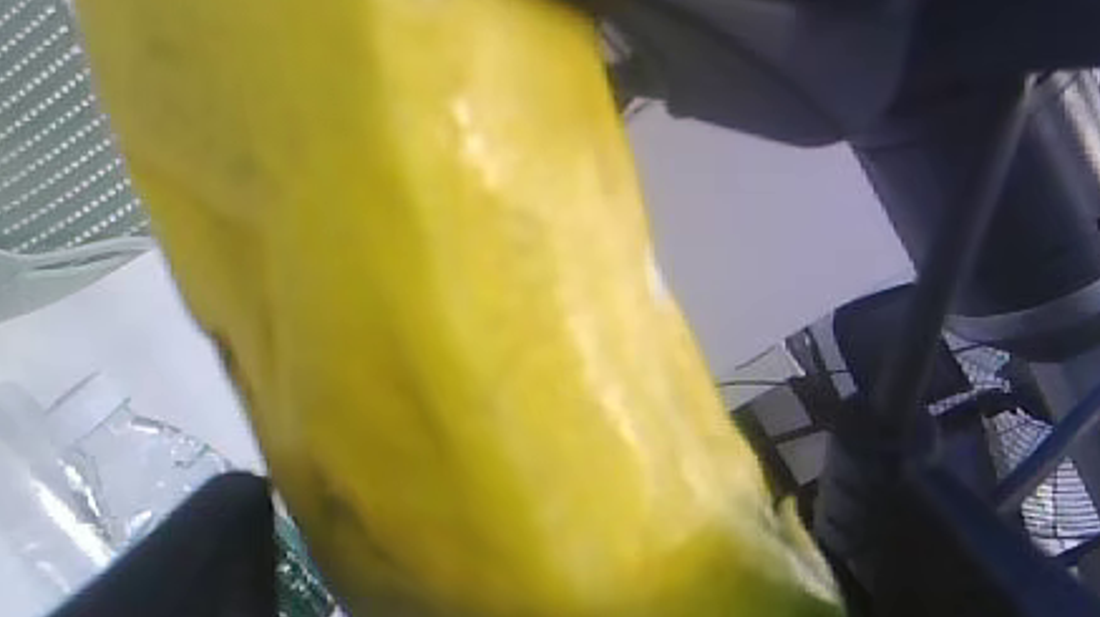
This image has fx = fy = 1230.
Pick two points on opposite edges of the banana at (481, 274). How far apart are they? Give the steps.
Actual size ≈ 3.7 cm
Edge pixels: (238, 380), (640, 206)
Size in pixels = sqrt((640 - 238)^2 + (380 - 206)^2) = 438 px
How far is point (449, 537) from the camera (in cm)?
9.5
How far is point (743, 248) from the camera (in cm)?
170.9
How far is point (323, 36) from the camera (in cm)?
8.7
